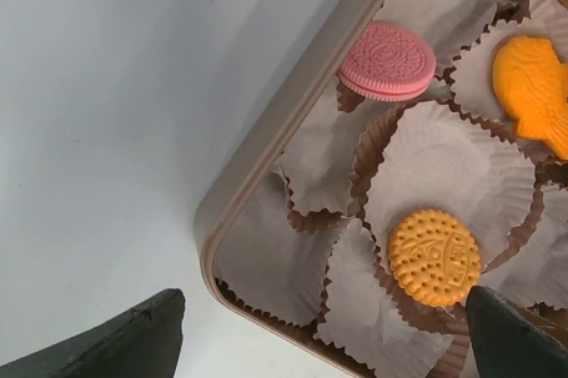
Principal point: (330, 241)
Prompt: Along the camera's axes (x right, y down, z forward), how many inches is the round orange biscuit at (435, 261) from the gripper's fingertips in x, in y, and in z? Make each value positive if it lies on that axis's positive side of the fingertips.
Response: (2.1, -0.3, 3.3)

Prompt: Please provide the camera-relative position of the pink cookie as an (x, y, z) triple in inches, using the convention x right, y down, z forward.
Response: (1.0, -2.8, 7.8)

